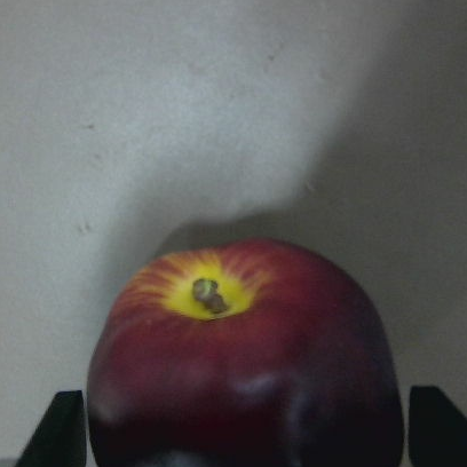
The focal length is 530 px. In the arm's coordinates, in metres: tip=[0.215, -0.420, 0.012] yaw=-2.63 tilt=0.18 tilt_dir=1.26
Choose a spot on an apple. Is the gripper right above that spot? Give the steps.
Apple: at (240, 364)
Where the gripper would land: (246, 375)
Offset right in the picture ≈ 0.002 m
Offset up in the picture ≈ 0.034 m
Picture right, in the arm's axes = (cos(yaw), sin(yaw)) = (cos(-2.63), sin(-2.63)) = (-0.872, -0.490)
Picture up, in the arm's axes = (-sin(yaw), cos(yaw)) = (0.490, -0.872)
Move = offset right * picture right + offset up * picture up = 0.002 * (-0.872, -0.490) + 0.034 * (0.490, -0.872) = (0.015, -0.031) m
New position = tip + move = (0.215, -0.420) + (0.015, -0.031) = (0.230, -0.451) m
Length of the move = sqrt(0.015^2 + (-0.031)^2) = 0.034 m
Lined up (within 0.02 m)? 0.034 >= 0.02, so no
